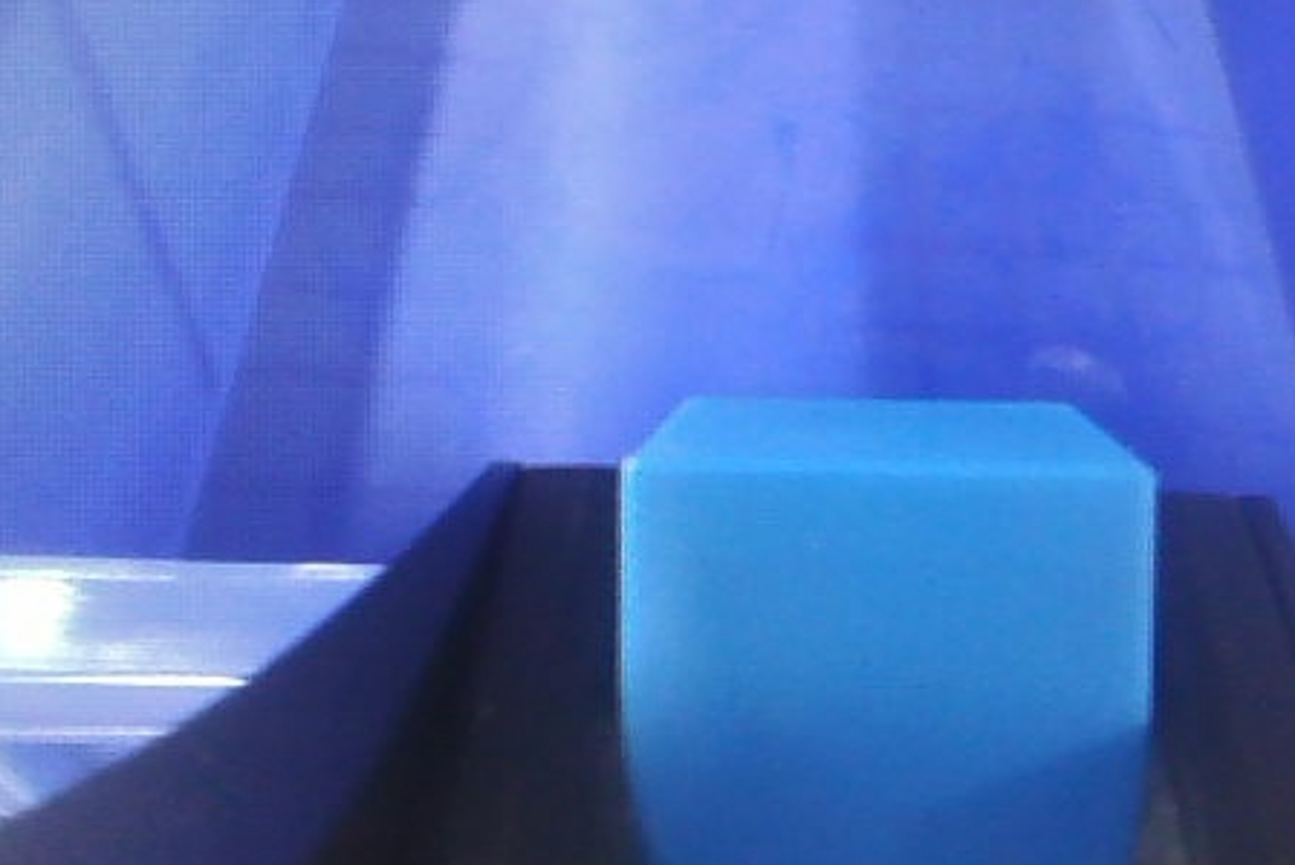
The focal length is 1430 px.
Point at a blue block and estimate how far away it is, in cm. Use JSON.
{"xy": [888, 600], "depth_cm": 8.9}
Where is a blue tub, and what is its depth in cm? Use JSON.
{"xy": [510, 50], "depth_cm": 47.4}
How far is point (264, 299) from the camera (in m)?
0.398
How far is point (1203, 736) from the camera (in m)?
0.083
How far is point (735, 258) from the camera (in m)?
0.435
